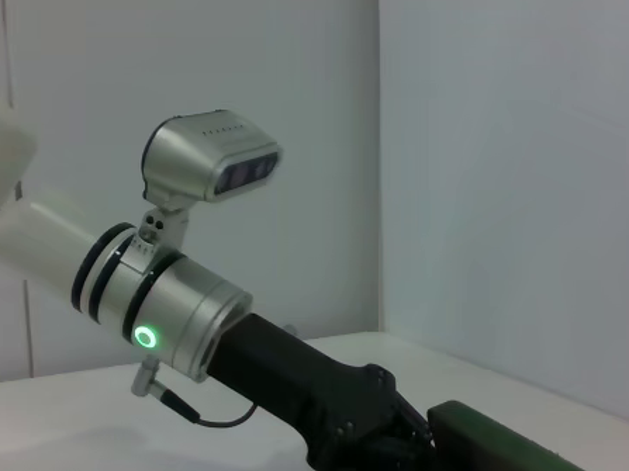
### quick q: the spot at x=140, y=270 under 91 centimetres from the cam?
yes

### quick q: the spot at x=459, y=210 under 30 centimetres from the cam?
no

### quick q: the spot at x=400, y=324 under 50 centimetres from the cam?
no

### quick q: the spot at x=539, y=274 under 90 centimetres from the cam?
yes

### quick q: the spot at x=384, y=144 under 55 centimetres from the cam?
no

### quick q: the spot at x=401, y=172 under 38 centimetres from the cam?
no

